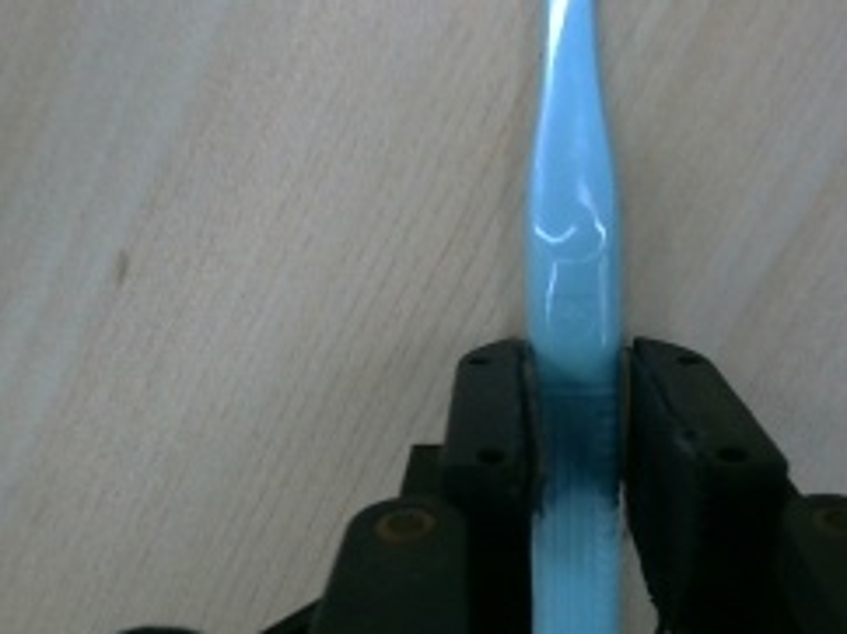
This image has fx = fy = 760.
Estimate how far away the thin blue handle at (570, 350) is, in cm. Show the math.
True size ≈ 1.0 cm
Edges: (533, 350), (617, 350)
Apparent size = 617 - 533 = 84 px
Distance from the camera = focal length * true size / apparent size = 760 * 1.0 / 84 = 9.0 cm
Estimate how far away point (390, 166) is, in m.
0.11
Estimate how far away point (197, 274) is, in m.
0.11
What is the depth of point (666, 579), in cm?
7.9
